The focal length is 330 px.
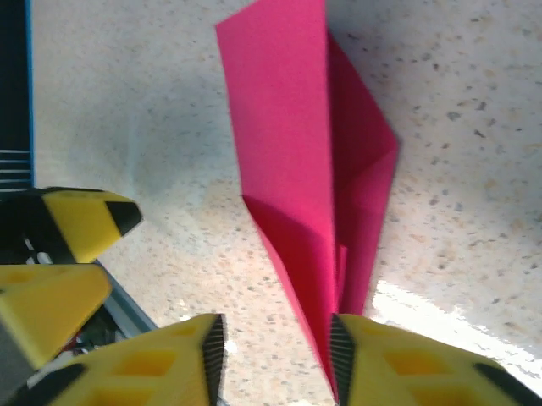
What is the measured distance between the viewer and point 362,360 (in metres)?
0.07

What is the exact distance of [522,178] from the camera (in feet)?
0.38

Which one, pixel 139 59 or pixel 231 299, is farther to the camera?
pixel 139 59

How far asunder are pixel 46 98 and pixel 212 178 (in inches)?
16.15

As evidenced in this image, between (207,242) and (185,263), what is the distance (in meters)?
0.04

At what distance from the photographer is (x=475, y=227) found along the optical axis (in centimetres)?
12.8

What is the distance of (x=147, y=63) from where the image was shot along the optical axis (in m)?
0.28

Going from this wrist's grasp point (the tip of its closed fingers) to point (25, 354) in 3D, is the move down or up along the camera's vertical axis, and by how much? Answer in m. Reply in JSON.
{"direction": "down", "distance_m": 0.022}

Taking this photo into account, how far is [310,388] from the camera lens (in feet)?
0.63

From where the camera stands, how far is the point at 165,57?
0.26 meters

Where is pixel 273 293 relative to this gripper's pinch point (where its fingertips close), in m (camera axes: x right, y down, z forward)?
(-0.001, 0.020, 0.112)

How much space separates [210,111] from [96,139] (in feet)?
0.69

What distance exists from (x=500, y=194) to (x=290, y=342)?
13.7 centimetres

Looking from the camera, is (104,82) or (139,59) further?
(104,82)

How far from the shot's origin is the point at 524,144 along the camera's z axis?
0.12 meters

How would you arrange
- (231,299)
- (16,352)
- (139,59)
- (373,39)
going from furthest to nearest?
1. (139,59)
2. (231,299)
3. (373,39)
4. (16,352)

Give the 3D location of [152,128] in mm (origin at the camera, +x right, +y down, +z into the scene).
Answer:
(-103, -67, 284)

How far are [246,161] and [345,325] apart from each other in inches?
5.12

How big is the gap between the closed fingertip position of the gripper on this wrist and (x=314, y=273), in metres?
0.07

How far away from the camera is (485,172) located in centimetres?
12.3

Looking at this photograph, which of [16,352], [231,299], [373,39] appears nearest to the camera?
[16,352]

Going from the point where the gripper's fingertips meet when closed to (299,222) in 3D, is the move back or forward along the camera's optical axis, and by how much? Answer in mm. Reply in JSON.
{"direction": "forward", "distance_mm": 72}

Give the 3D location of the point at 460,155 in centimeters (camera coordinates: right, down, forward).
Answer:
(7.4, -2.0, 12.9)

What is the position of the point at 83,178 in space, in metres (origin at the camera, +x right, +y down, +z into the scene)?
(-0.235, -0.034, 0.409)

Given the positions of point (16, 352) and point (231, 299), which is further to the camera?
point (231, 299)

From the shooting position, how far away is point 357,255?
15.6 centimetres

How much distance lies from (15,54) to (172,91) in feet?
1.57
